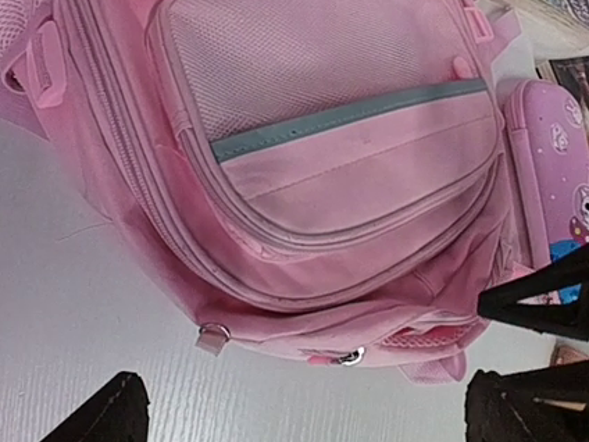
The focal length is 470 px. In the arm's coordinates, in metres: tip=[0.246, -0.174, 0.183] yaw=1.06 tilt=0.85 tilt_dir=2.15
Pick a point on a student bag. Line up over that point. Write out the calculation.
Student bag: pixel (297, 110)
Spot straight below the gripper: (196, 343)
Error right in the picture: about 0.047 m
Error up in the picture: about 0.112 m
Picture right, in the arm's axes = (cos(yaw), sin(yaw)) = (cos(1.06), sin(1.06)) = (0.489, 0.872)
Picture up, in the arm's axes = (-sin(yaw), cos(yaw)) = (-0.872, 0.489)
Move = error right * picture right + error up * picture up = 0.047 * (0.489, 0.872) + 0.112 * (-0.872, 0.489) = (-0.075, 0.096) m
Goal = tip + move = (0.246, -0.174) + (-0.075, 0.096) = (0.171, -0.078) m
Distance to move = sqrt((-0.075)^2 + 0.096^2) = 0.122 m
Lined up before the move (within 0.02 m)? 0.122 >= 0.02, so no
